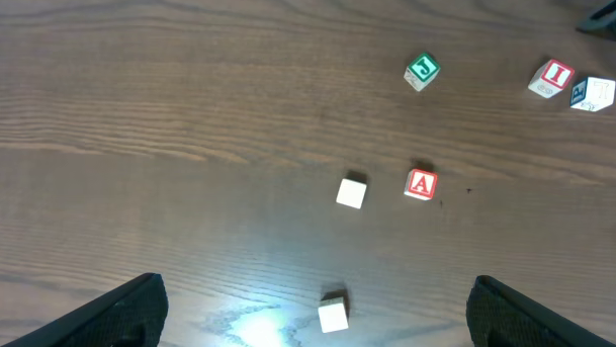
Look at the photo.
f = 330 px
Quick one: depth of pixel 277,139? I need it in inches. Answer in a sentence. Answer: The camera sees pixel 277,139 at a depth of 17.8 in.
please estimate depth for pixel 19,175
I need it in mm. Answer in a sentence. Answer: Pixel 19,175 sits 493 mm from the camera.
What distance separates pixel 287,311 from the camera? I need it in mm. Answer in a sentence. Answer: The camera sees pixel 287,311 at a depth of 419 mm.
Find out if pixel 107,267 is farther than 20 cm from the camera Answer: yes
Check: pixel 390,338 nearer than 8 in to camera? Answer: no
